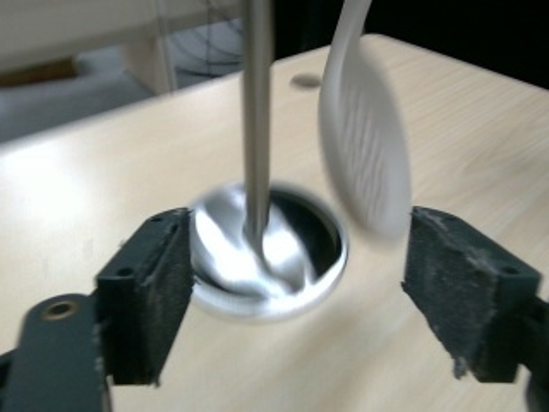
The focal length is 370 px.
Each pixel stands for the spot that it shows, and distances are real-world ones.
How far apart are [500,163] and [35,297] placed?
443 millimetres

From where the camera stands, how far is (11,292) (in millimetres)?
262

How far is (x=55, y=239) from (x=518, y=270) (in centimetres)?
32.2

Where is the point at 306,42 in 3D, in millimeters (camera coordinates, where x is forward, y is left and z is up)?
(1398, -119, 616)

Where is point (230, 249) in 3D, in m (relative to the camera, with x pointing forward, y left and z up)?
(0.288, 0.034, -0.034)

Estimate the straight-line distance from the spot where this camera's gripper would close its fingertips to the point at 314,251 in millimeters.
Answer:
180

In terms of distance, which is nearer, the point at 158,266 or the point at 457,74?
the point at 158,266

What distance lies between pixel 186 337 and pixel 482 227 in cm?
26.0

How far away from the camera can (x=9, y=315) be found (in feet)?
0.816

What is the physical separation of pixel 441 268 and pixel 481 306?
15mm

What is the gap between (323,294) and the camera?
0.267 meters

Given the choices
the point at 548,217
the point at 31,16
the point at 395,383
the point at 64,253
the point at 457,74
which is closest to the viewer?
the point at 395,383

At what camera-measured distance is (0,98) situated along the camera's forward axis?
1.739 metres

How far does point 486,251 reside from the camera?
7.6 centimetres

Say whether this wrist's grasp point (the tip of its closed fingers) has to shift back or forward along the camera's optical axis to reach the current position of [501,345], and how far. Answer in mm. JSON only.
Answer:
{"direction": "back", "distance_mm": 43}

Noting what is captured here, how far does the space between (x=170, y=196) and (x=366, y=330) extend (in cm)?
20.5

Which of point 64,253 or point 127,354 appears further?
point 64,253

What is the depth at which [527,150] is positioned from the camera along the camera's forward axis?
1.361ft

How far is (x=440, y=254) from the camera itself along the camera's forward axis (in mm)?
85

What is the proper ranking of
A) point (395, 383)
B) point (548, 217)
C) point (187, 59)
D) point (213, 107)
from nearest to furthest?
point (395, 383) < point (548, 217) < point (213, 107) < point (187, 59)

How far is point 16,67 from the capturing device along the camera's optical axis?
1252 mm

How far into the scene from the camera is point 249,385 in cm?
21.9

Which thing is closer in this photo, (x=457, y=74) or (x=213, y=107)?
(x=213, y=107)

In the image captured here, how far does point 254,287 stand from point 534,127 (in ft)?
1.336

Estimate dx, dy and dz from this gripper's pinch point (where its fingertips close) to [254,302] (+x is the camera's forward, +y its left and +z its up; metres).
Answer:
(0.144, 0.022, -0.059)

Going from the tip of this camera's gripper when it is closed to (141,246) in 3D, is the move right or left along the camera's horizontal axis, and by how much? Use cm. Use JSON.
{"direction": "left", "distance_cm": 3.7}

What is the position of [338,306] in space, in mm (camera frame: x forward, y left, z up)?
(261, -45, -70)
